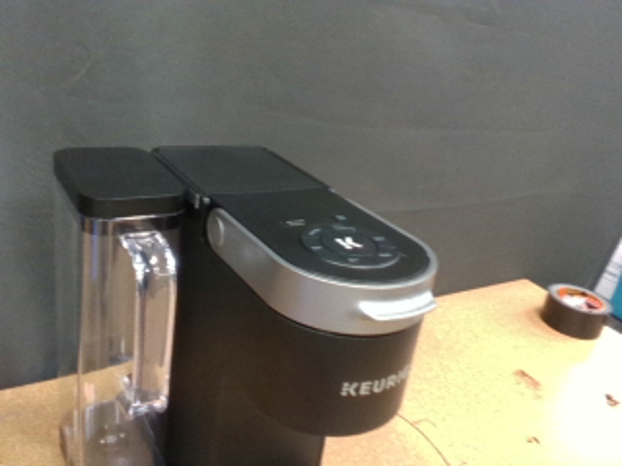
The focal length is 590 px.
Please compute the straight-line distance between the surface at column 140, row 80 and the surface at column 352, row 111.
approximately 256 millimeters

Please compute the straight-line distance between the surface at column 605, row 202 and the surface at column 228, row 16.
approximately 845 millimeters

Please compute the straight-line distance between the surface at column 88, row 142 and the surface at column 84, row 395.
approximately 258 millimeters

Check whether the distance from the camera to the surface at column 88, row 142 exceeds 300 millimeters.
yes

Taking 970 millimeters as the threshold, is the surface at column 228, row 16 beyond it from the camera?
no

In this picture, how far from the camera is the surface at column 129, row 171?
approximately 468 millimeters

Estimate how far from the lens the surface at column 352, row 111 is.
approximately 733 millimeters

